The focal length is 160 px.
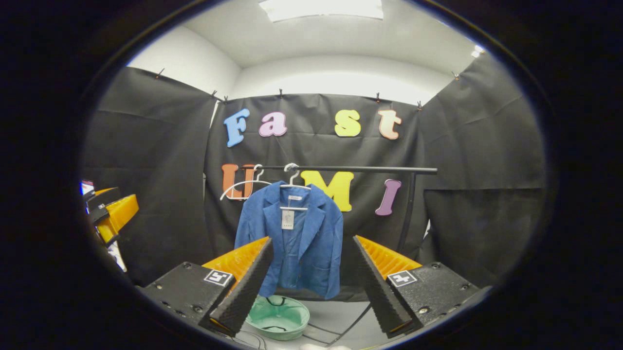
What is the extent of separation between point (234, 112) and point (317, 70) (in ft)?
3.956

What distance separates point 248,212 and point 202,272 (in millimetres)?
567

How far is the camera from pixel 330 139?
1.099 metres

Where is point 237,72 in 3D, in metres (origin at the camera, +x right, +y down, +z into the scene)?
(-1.155, -1.848, 1.625)

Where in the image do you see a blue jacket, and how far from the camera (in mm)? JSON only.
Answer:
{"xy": [296, 242], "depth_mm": 619}

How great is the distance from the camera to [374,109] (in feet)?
3.611

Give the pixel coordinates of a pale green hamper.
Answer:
(278, 317)

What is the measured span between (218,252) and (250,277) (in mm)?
1442

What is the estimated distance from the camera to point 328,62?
1.482m

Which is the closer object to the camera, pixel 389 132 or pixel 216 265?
pixel 216 265

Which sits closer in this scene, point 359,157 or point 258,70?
point 359,157

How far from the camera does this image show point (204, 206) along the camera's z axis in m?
1.090

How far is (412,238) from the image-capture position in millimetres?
937

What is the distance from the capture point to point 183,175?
866 millimetres

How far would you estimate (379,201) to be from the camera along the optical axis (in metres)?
1.021

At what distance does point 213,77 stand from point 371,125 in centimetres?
206.3

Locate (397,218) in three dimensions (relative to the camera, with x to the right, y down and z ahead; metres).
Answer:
(0.636, 0.339, 1.007)

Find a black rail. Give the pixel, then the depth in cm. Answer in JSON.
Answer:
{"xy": [350, 168], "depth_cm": 45.8}

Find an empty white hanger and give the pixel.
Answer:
(244, 183)

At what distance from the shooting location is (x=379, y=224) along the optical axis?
3.362ft

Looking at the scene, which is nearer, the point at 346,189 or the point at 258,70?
the point at 346,189
